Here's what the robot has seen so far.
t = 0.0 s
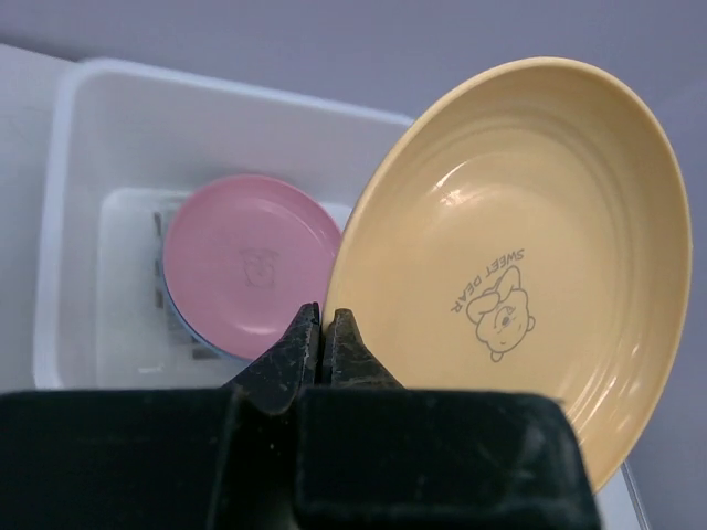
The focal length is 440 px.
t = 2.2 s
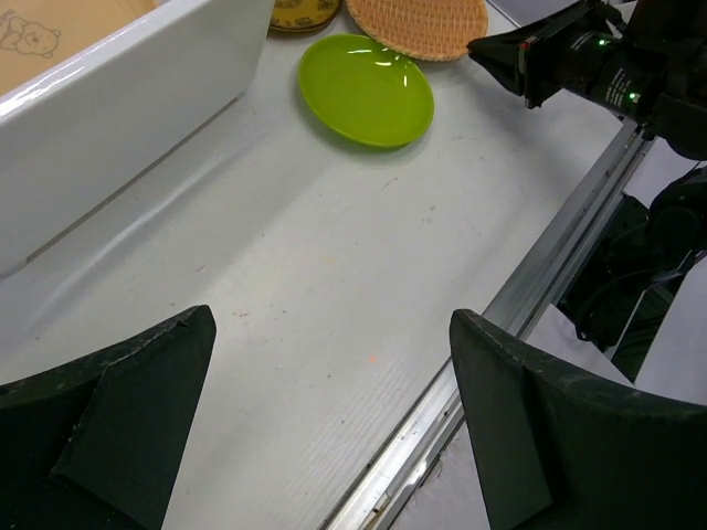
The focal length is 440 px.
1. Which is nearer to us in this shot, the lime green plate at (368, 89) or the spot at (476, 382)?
the spot at (476, 382)
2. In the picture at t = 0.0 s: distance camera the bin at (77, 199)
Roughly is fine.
34 cm
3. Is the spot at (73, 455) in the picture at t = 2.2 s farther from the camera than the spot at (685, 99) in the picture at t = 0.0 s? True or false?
false
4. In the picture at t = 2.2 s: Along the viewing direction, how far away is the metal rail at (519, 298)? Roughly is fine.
44 cm
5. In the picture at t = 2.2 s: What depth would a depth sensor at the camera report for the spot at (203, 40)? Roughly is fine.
29 cm
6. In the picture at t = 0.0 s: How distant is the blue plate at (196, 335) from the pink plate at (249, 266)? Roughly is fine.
10 cm
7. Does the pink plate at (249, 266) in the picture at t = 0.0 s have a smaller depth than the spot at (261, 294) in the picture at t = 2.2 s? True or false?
false
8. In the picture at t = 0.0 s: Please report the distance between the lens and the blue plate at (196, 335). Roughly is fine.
38 cm
